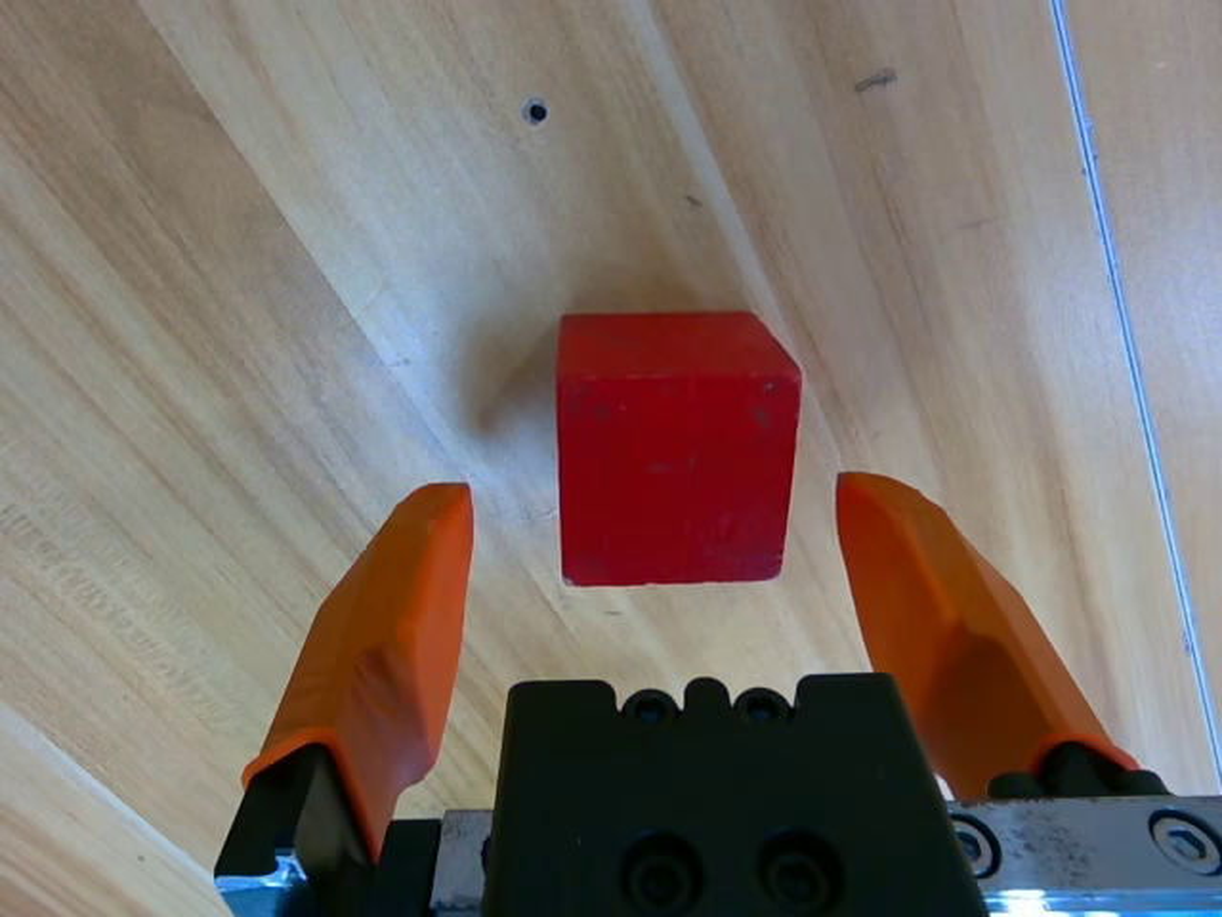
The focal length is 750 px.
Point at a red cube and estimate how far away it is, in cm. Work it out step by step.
Position in the image: (673, 446)
Endpoints: (559, 450), (795, 446)
Span in the image = sqrt((795 - 559)^2 + (450 - 446)^2) = 236 px
True span ≈ 3.9 cm
Depth = focal length * true span / span in the image = 750 * 3.9 / 236 = 12.4 cm
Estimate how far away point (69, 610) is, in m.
0.181
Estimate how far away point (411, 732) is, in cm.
10.2
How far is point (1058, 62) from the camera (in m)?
0.137
